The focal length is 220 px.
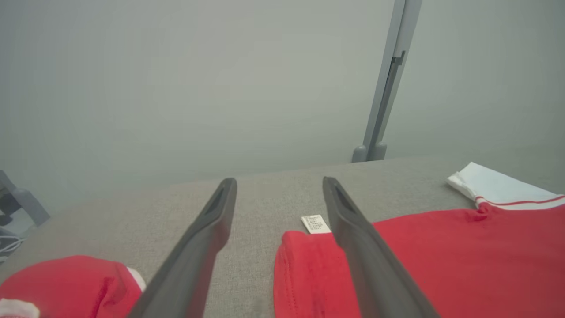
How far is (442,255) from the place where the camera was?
211mm

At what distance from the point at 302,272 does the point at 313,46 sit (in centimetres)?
47.7

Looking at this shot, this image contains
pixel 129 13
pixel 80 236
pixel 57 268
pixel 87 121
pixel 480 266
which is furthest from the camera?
pixel 87 121

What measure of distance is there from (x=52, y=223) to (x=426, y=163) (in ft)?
1.926

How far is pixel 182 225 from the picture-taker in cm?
26.0

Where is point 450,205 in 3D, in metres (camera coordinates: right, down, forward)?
(0.215, 0.047, 0.272)

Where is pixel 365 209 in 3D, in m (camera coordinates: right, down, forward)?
(0.104, 0.051, 0.272)

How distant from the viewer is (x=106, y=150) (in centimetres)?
52.0

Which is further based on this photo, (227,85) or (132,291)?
(227,85)

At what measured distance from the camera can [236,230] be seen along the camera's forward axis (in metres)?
0.251

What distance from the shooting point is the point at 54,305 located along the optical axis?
0.149 meters

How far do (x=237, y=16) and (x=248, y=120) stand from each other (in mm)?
222

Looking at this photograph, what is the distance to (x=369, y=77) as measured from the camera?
55.8cm

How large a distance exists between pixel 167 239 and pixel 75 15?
46.0cm

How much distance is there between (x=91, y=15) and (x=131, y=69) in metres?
0.108

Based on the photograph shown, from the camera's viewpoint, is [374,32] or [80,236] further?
[374,32]

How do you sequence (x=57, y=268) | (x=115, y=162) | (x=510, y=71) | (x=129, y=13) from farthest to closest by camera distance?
(x=510, y=71), (x=115, y=162), (x=129, y=13), (x=57, y=268)

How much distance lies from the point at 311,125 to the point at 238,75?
0.758 ft

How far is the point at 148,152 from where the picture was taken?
0.547m

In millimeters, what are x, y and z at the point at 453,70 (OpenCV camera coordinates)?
(478, -280, 589)

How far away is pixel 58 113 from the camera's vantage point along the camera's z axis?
452 mm

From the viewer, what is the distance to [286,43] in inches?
18.66

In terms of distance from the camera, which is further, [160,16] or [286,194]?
[160,16]
